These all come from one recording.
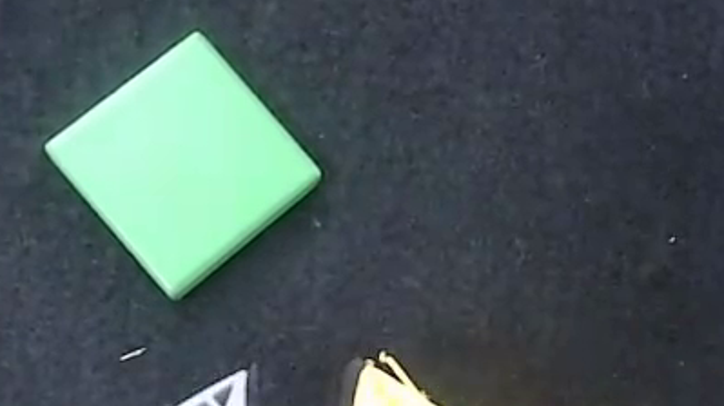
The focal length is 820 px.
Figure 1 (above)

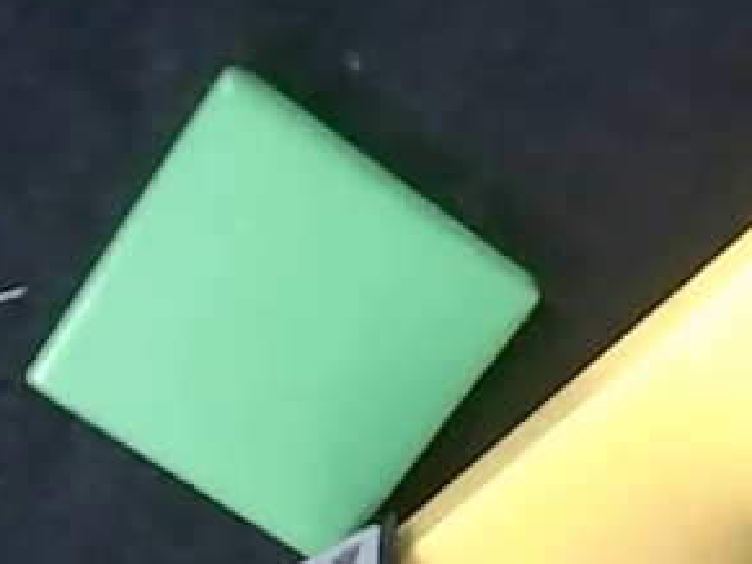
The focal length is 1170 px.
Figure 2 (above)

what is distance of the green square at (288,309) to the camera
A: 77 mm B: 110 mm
B
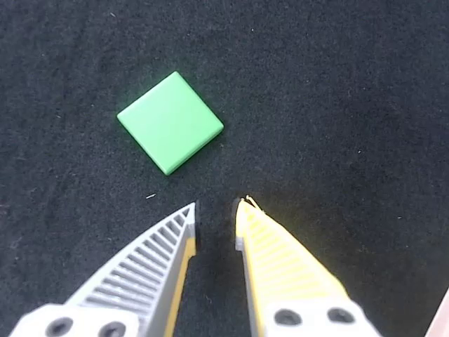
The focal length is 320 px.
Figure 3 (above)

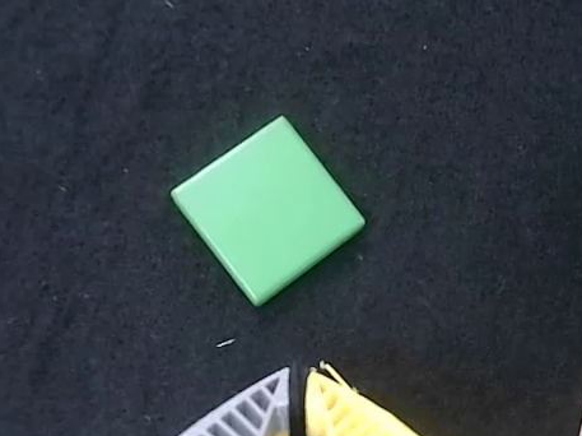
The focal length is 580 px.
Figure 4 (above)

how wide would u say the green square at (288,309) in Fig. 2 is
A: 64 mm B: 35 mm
B
